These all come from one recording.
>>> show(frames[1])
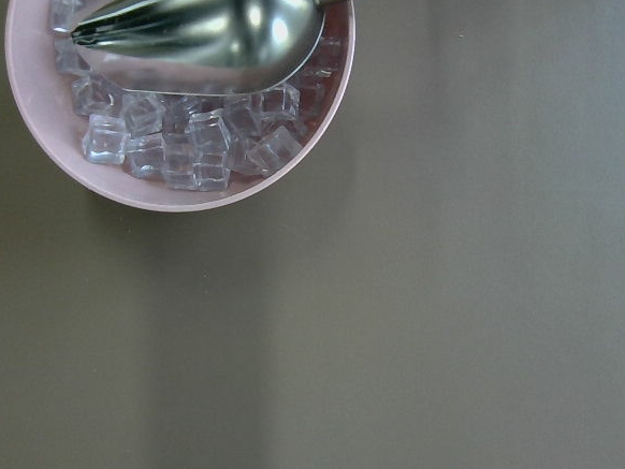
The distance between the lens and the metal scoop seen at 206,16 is 10.5 inches.
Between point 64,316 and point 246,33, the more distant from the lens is point 64,316.
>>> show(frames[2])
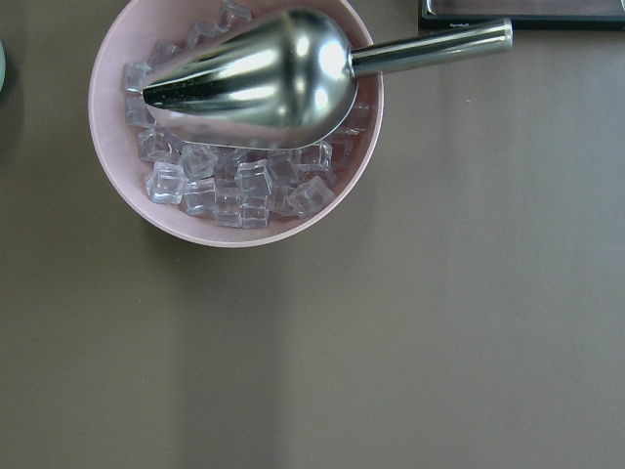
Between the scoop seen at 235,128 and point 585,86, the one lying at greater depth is point 585,86.
